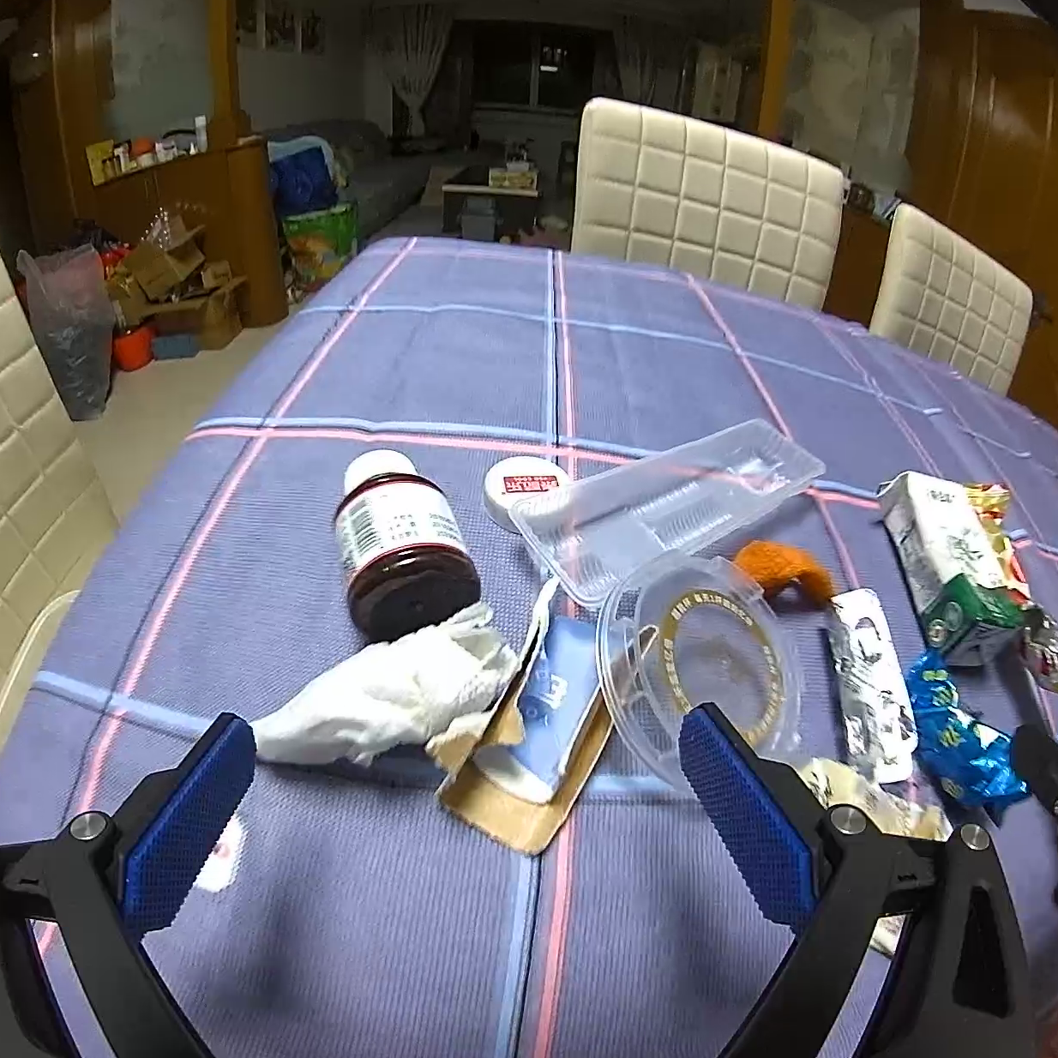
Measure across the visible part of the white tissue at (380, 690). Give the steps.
Actual size ≈ 2.7 cm
Edge pixels: (364, 648), (402, 744)
Size in pixels = √((402 - 364)² + (744 - 648)²) = 103 px
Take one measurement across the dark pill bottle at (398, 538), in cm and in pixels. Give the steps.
Actual size ≈ 3.8 cm
Edge pixels: (342, 559), (454, 519)
Size in pixels = √((454 - 342)² + (559 - 519)²) = 119 px
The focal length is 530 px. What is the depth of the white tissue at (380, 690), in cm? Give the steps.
Depth = focal length × actual size / size in pixels = 530 × 2.7 / 103 = 13.9 cm
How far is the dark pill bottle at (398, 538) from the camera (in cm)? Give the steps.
Depth = focal length × actual size / size in pixels = 530 × 3.8 / 119 = 16.9 cm
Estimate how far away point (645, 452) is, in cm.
25.9
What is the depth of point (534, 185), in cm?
255.0
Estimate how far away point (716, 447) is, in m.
0.25
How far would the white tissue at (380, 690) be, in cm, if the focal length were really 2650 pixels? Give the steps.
Depth = focal length × actual size / size in pixels = 2650 × 2.7 / 103 = 69.5 cm
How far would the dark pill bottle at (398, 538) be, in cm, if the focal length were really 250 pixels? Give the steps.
Depth = focal length × actual size / size in pixels = 250 × 3.8 / 119 = 8.0 cm
